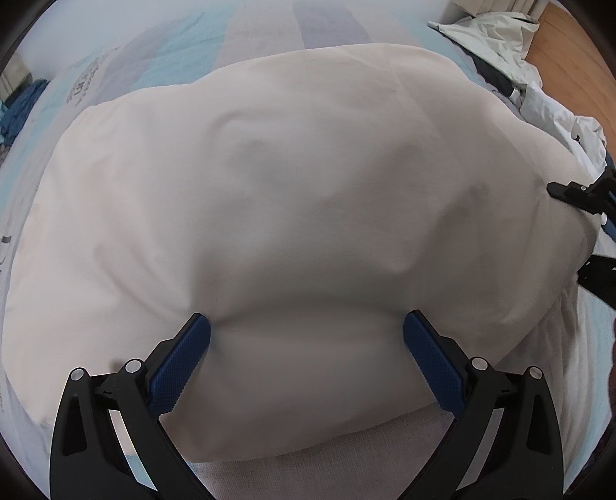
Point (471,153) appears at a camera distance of 5 in.
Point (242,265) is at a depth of 5 in.
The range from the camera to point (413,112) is 5 in.
